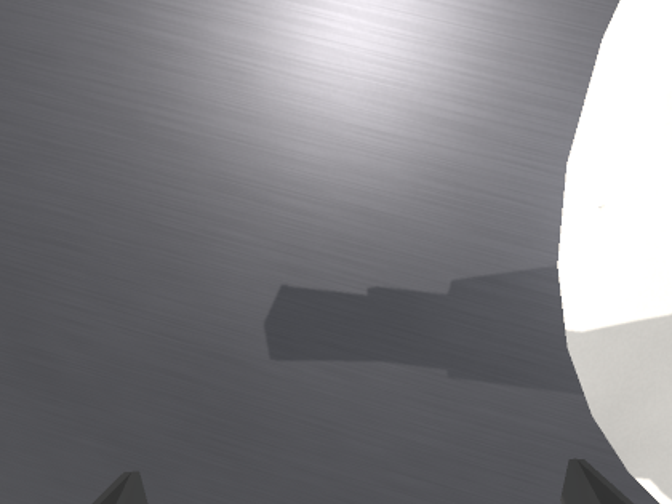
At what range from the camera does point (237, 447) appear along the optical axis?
188mm

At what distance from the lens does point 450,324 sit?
14.4 centimetres

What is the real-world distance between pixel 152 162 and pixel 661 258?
11.6cm

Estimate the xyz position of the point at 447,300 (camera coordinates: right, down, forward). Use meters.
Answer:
(0.028, 0.012, 0.141)

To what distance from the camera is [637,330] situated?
0.11m

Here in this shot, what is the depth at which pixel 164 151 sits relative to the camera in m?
0.14

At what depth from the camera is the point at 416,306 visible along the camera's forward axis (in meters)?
0.14

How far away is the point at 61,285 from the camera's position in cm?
17.2

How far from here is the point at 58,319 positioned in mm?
179

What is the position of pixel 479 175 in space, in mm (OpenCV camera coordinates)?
(31, -16, 124)

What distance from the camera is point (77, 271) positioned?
0.17 metres

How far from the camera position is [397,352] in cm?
15.2

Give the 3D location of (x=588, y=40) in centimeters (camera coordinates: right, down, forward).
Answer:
(4.7, -3.9, 10.7)
